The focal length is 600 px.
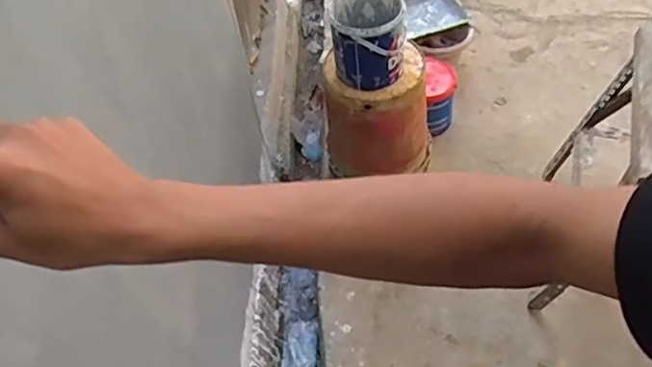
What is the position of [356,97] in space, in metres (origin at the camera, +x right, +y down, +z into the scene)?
(0.081, -0.222, 1.537)

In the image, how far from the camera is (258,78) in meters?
2.178

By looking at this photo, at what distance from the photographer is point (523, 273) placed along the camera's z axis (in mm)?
360

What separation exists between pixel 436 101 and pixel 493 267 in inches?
64.03

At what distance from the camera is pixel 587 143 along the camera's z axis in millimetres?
1642

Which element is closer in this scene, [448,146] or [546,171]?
[546,171]

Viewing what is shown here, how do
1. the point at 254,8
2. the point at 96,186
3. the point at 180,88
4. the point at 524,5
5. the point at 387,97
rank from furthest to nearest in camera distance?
the point at 524,5 > the point at 254,8 > the point at 387,97 > the point at 180,88 > the point at 96,186

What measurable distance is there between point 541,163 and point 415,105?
1.949 feet

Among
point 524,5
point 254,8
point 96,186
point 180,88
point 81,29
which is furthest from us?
point 524,5

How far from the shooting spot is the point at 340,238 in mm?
357

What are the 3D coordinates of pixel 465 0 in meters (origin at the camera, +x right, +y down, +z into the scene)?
(0.610, -0.798, 2.566)

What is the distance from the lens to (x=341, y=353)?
1635 millimetres

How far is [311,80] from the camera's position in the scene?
2.552 meters

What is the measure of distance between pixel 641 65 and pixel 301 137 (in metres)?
1.202

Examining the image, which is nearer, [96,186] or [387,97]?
[96,186]

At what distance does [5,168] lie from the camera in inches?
11.85

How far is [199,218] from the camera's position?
34.7 centimetres

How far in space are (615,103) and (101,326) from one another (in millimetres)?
1450

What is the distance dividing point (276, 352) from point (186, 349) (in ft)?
2.294

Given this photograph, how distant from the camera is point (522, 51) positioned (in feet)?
7.778

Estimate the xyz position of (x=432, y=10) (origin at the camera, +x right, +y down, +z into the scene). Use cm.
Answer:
(40.1, -64.9, 220.8)

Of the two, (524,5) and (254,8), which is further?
(524,5)

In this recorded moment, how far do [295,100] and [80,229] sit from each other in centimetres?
201.5
